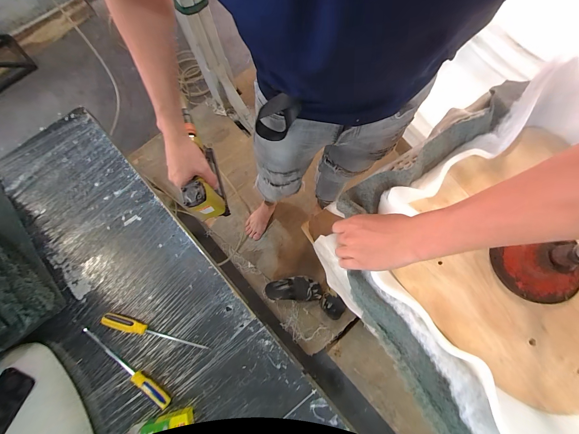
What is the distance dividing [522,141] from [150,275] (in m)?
0.918

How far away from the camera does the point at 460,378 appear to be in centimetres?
36.1

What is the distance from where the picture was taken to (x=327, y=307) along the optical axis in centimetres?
112.6

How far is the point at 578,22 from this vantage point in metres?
1.277

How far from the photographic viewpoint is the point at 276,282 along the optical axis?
1151 mm

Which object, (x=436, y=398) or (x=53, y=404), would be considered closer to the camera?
(x=436, y=398)

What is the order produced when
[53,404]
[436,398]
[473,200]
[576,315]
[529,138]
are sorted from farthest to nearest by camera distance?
1. [53,404]
2. [529,138]
3. [576,315]
4. [436,398]
5. [473,200]

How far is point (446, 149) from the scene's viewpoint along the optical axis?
466mm

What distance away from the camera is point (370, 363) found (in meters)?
1.208

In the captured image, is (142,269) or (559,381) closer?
(559,381)

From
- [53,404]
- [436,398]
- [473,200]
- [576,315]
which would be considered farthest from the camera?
[53,404]

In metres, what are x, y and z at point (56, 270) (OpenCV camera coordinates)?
(-0.675, 0.155, 0.737)

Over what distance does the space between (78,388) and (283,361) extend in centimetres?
53.2

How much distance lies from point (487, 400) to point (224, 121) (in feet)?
4.882

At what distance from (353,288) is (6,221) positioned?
100.3 cm

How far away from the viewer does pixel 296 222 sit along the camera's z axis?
122.3cm

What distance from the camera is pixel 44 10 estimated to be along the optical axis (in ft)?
6.043

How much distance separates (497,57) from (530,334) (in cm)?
150.7

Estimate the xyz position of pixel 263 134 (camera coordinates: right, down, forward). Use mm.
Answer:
(-49, -155, 478)

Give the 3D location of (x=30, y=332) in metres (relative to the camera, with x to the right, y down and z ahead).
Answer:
(-0.673, 0.299, 0.659)

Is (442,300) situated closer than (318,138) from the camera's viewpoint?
Yes

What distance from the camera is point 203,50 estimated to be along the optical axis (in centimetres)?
106.2

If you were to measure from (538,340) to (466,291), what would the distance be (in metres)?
0.123
